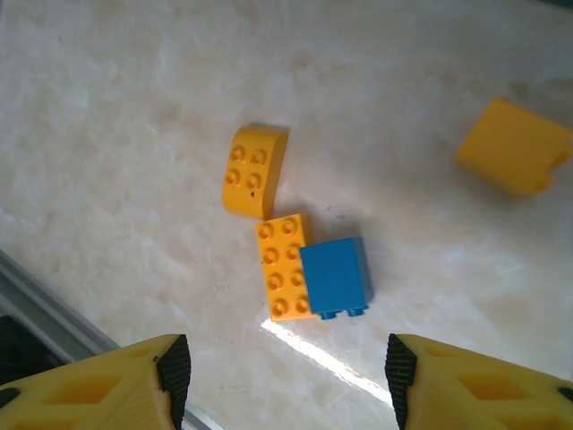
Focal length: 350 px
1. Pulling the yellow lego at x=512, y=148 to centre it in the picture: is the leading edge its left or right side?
Left
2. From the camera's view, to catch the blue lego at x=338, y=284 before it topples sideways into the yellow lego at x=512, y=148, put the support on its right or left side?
Right
